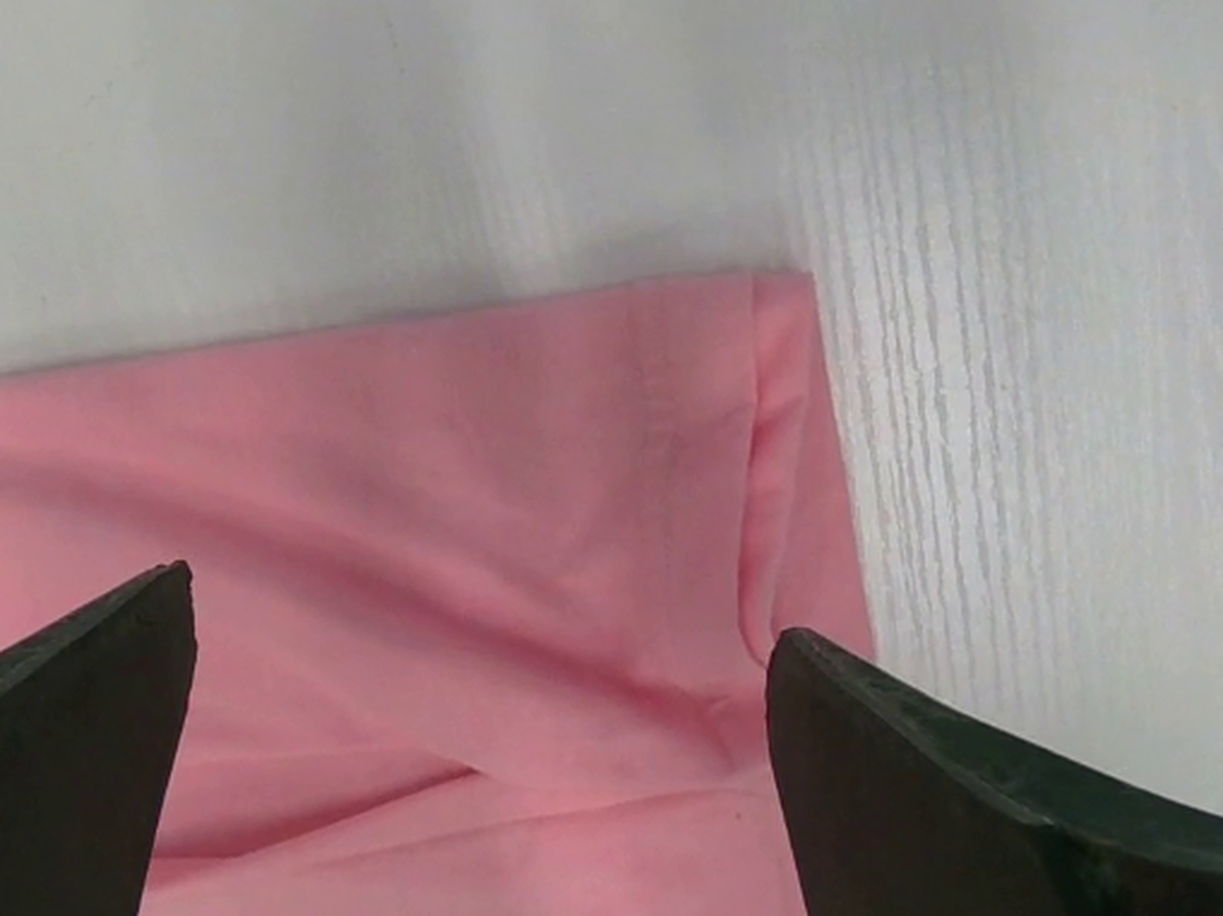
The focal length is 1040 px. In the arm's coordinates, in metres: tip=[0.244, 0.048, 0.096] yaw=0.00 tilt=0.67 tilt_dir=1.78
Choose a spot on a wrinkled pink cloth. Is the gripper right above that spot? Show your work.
Wrinkled pink cloth: pixel (500, 508)
Going straight down, the gripper lands at: (541, 516)
Gap right in the image ≈ -0.009 m
Gap up in the image ≈ 0.001 m
Image right, in the arm's axes = (cos(yaw), sin(yaw)) = (cos(0.00), sin(0.00)) = (1.000, 0.000)
Image up, in the arm's axes = (-sin(yaw), cos(yaw)) = (0.000, 1.000)
Move = gap right × image right + gap up × image up = -0.009 × (1.000, 0.000) + 0.001 × (0.000, 1.000) = (-0.009, 0.001) m
Target = tip + move = (0.244, 0.048) + (-0.009, 0.001) = (0.235, 0.049) m
Distance to move = √((-0.009)² + 0.001²) = 0.009 m
Lined up (within 0.02 m)? 0.009 < 0.02, so yes
